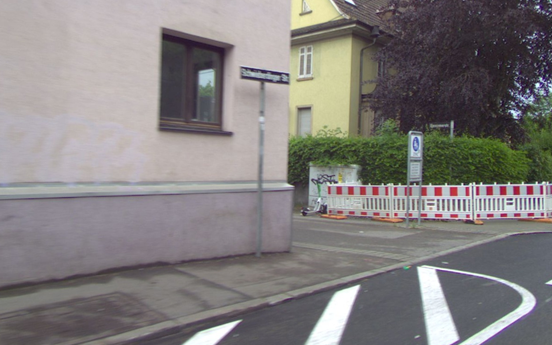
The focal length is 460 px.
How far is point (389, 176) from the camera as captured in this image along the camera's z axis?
1650 centimetres

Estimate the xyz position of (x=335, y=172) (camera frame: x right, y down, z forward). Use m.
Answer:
(2.11, -0.01, 17.27)

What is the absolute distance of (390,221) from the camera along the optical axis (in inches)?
537

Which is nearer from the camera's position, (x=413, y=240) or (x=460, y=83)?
(x=413, y=240)

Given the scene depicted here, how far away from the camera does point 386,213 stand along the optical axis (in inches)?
561

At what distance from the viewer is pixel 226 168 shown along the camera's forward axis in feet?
23.7

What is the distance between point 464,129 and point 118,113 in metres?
16.6

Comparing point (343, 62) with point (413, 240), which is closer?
point (413, 240)

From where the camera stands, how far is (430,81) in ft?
57.6

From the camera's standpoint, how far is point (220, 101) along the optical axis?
7408 millimetres

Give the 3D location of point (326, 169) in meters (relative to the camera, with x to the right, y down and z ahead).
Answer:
(1.83, -0.11, 17.48)

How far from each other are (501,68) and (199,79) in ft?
44.7

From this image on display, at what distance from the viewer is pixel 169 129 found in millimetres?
6440

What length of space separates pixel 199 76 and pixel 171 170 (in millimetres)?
3932

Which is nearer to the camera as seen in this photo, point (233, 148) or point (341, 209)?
point (233, 148)

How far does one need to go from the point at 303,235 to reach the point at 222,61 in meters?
4.78

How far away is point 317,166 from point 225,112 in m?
10.6

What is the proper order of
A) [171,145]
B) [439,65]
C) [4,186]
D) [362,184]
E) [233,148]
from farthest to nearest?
[439,65] → [362,184] → [233,148] → [171,145] → [4,186]

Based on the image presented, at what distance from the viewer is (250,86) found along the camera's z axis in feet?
24.9

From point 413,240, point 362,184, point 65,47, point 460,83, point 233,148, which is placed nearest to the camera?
point 65,47

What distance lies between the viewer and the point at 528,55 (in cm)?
1879

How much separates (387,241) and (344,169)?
7141 millimetres

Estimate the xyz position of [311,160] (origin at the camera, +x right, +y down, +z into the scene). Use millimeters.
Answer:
(1322, -436, 17902)
